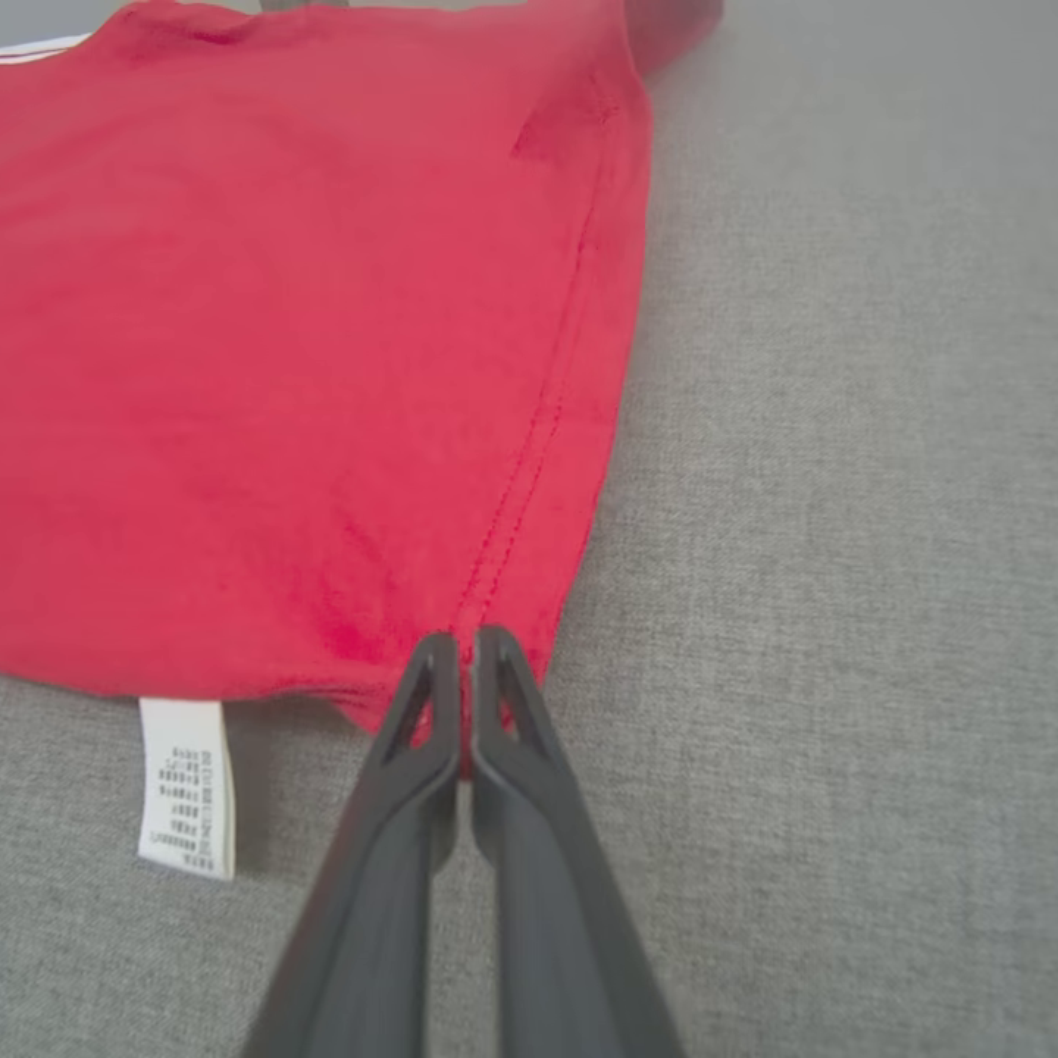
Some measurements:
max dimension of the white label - 3 cm.
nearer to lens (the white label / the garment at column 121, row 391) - The white label.
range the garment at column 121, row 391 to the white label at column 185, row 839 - 13 cm.
